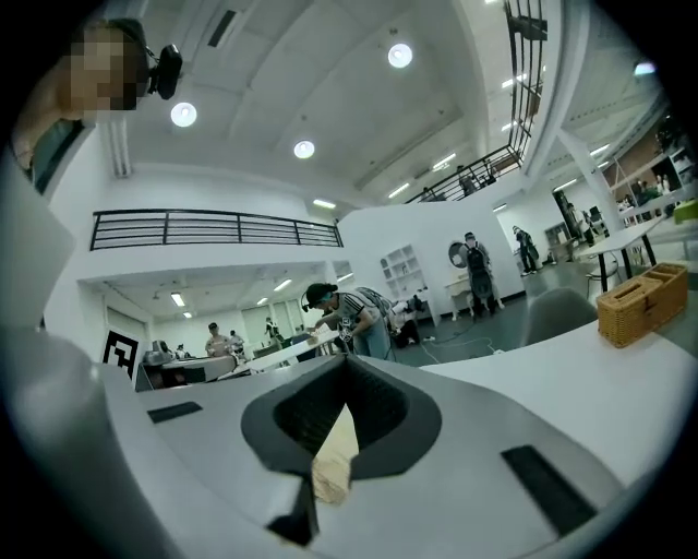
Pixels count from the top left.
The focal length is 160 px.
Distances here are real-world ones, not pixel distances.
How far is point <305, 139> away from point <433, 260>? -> 5.194m
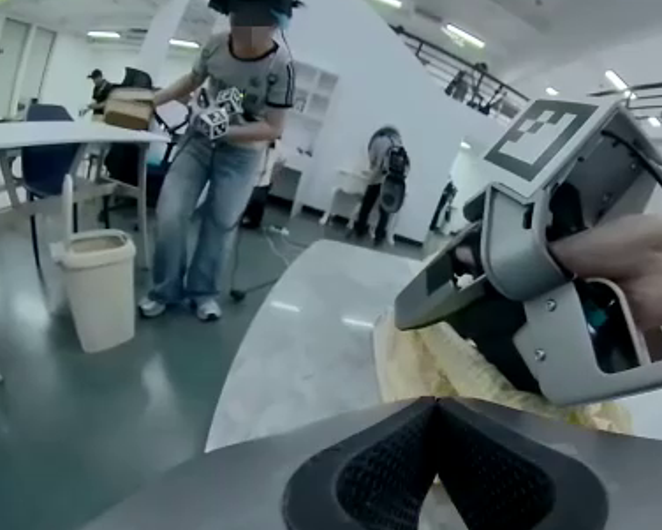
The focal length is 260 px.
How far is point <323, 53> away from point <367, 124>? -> 1.139m
